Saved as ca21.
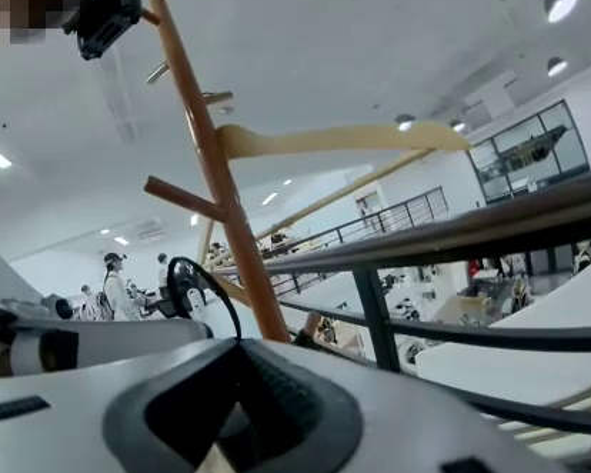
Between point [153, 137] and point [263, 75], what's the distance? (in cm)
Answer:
roughly 188 centimetres
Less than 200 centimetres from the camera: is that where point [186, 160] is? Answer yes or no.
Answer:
no
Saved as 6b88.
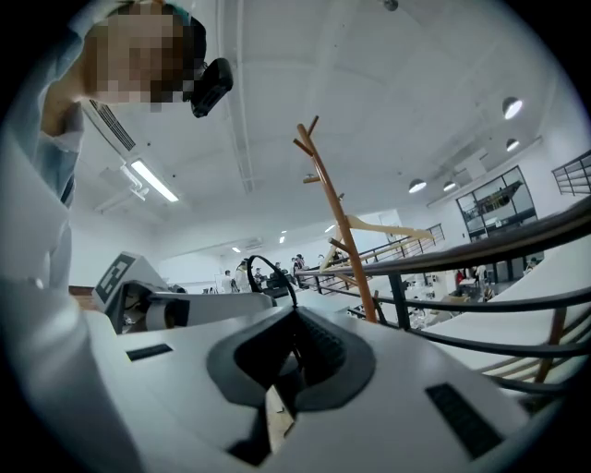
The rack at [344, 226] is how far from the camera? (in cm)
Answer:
roughly 42 centimetres
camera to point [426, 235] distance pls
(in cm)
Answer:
roughly 26 centimetres
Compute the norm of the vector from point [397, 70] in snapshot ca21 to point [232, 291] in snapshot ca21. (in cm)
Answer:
roughly 464 centimetres
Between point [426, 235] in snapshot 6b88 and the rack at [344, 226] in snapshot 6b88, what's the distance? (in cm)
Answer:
roughly 22 centimetres
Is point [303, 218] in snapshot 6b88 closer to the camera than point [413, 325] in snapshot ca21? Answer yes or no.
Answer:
no
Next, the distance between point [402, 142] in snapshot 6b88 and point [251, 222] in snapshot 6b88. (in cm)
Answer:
roughly 440 centimetres
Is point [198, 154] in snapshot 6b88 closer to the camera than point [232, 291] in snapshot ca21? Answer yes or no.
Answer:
no
